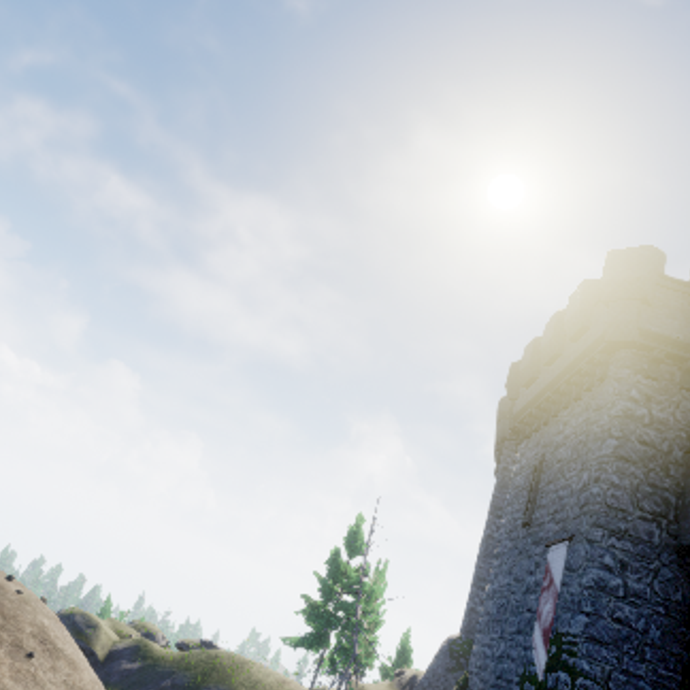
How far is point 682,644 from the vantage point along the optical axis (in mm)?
18319

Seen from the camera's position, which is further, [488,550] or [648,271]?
[488,550]

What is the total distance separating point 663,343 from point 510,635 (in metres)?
10.5

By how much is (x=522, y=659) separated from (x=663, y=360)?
32.3ft

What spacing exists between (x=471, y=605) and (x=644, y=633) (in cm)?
2974

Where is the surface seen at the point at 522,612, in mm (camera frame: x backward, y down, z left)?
(-22499, 8509, -5595)

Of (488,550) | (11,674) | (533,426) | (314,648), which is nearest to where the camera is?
(11,674)

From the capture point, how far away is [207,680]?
28.0 metres

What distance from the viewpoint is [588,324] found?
2368 cm

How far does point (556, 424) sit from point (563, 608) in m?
7.68

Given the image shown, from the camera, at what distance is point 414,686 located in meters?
45.9

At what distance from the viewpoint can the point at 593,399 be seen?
22.6 m

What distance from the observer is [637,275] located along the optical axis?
21.4m

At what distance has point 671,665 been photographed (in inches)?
713

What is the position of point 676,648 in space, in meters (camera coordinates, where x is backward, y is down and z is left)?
(-18.26, 7.70, -8.36)

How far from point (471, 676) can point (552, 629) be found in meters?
7.46

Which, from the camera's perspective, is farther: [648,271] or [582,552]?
[648,271]

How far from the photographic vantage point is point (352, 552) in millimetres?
44743

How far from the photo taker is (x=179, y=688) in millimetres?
27580

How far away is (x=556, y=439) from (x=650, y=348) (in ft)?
17.2

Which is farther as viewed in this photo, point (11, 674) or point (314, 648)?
point (314, 648)

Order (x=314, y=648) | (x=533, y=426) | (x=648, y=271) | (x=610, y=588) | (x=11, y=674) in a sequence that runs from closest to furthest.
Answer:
(x=11, y=674), (x=610, y=588), (x=648, y=271), (x=533, y=426), (x=314, y=648)

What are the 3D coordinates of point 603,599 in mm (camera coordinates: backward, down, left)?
(-18544, 6622, -6683)
